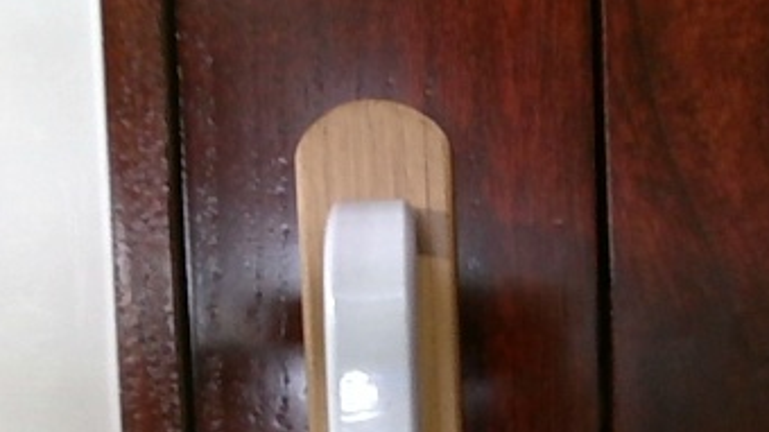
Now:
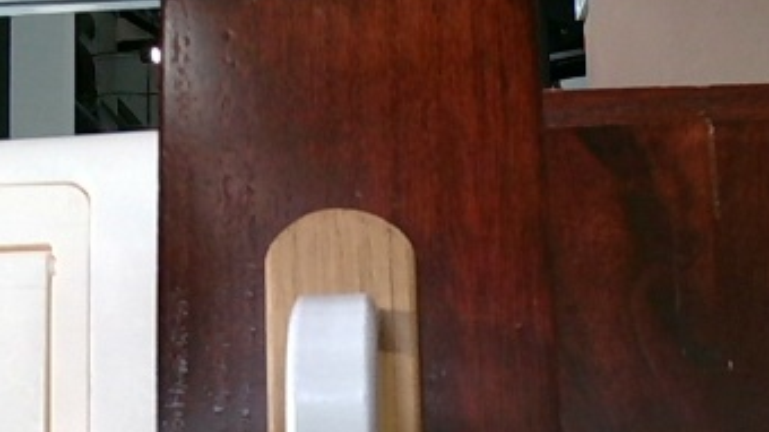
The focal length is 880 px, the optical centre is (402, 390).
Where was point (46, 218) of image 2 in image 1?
out of view
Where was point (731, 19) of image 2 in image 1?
out of view
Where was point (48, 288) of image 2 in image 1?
out of view
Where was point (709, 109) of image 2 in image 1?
out of view
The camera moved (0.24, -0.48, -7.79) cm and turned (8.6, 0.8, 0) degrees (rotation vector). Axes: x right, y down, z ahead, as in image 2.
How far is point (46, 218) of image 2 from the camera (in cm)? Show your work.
Match in image 1: out of view, so can't triangulate
Depth by eye ≈ 25.7 cm
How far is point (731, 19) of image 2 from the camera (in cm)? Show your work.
Match in image 1: out of view, so can't triangulate
Depth by eye ≈ 37.4 cm
